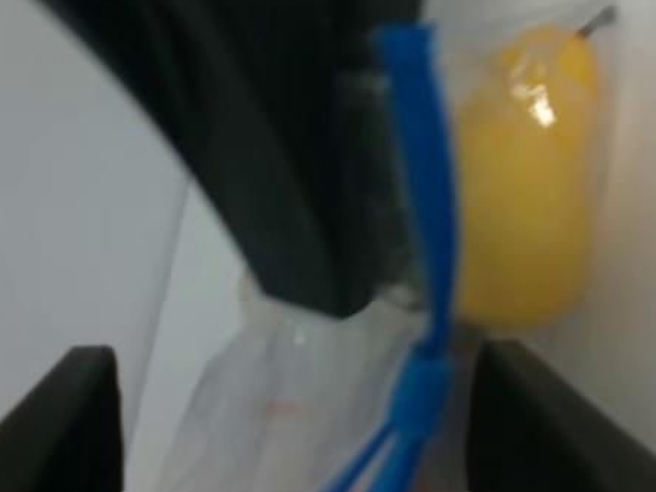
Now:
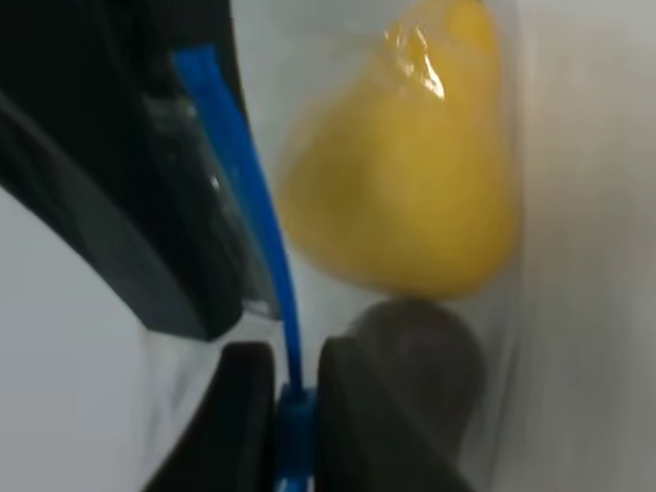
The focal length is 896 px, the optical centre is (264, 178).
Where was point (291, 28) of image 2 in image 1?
hidden
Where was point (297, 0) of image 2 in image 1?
hidden
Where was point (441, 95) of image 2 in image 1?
[550, 126]
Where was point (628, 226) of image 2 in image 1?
out of view
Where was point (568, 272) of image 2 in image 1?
[626, 327]
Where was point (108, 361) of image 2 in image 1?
[114, 333]
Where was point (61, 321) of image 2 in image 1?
[76, 285]
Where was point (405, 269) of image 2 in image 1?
[473, 293]
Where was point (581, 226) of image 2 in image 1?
[649, 284]
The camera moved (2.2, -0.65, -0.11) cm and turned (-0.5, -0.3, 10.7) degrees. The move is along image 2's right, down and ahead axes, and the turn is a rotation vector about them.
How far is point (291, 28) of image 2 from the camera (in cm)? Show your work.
Match in image 1: hidden, so can't triangulate
Depth ≈ 37.4 cm
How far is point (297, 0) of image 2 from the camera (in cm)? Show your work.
Match in image 1: hidden, so can't triangulate
Depth ≈ 37.0 cm
